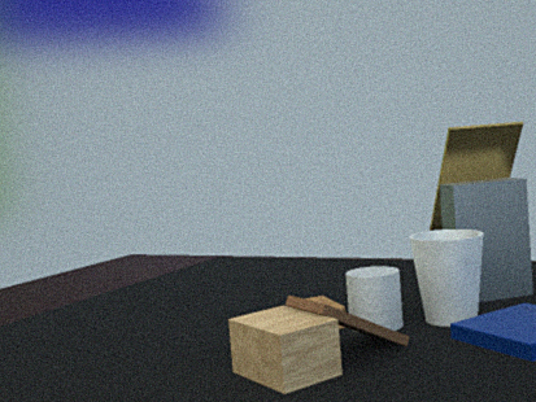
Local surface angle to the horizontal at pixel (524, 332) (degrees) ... 0
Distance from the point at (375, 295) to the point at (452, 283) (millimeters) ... 87
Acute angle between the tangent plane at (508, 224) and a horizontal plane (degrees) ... 90
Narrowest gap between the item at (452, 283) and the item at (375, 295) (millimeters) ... 20
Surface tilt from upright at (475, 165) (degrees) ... 31
